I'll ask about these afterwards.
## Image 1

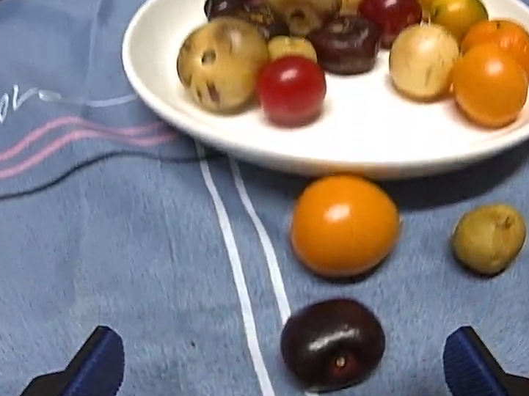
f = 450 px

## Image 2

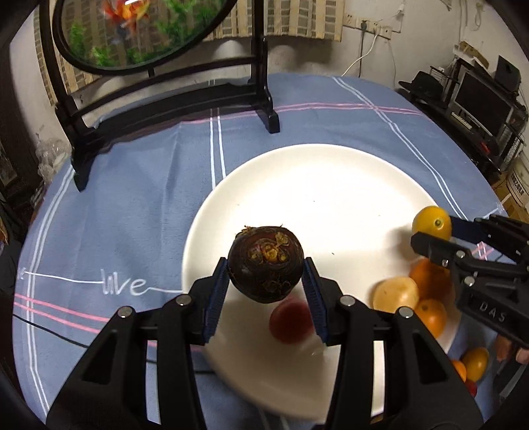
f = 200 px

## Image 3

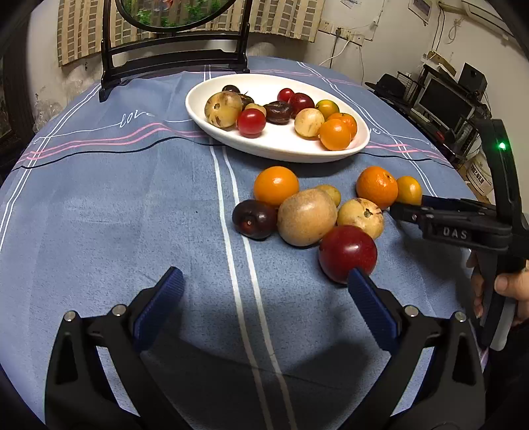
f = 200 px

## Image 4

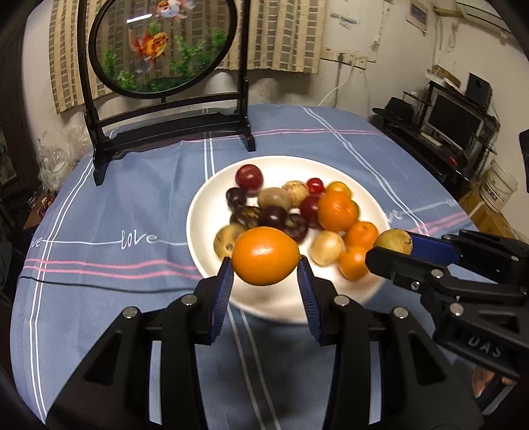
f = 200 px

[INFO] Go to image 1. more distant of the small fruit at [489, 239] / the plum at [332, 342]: The small fruit
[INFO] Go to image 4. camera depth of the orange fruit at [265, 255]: 10.4 cm
